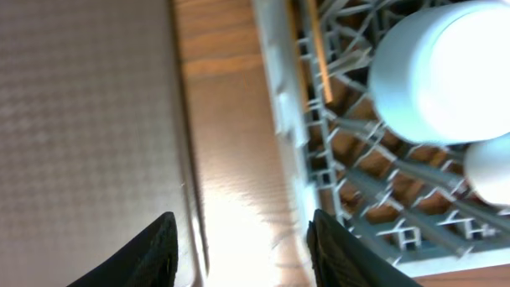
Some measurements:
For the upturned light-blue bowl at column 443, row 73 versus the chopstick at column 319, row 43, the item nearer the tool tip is the upturned light-blue bowl.
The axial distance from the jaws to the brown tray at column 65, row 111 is 8 inches.
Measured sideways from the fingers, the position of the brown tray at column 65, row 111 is 8 inches to the left.
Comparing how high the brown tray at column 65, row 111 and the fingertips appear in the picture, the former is higher.
